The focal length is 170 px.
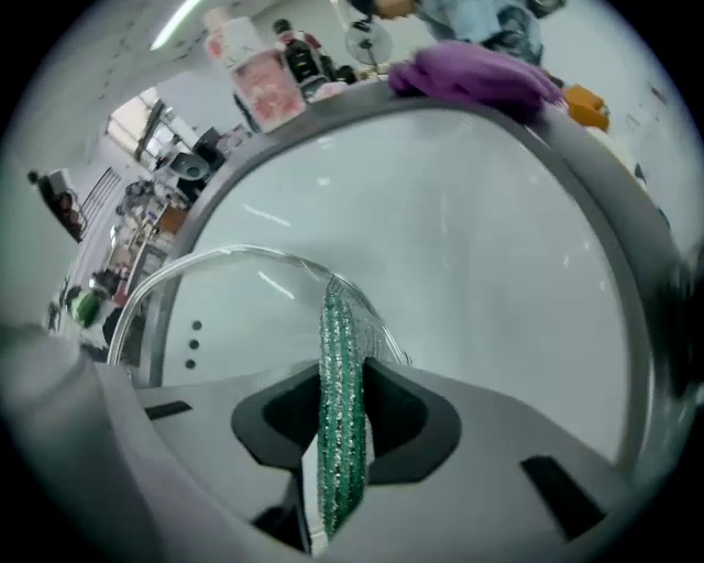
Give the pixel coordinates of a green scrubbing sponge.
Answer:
(337, 422)

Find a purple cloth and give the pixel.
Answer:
[473, 72]

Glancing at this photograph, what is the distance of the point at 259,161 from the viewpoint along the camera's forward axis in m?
0.165

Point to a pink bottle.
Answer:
[268,88]
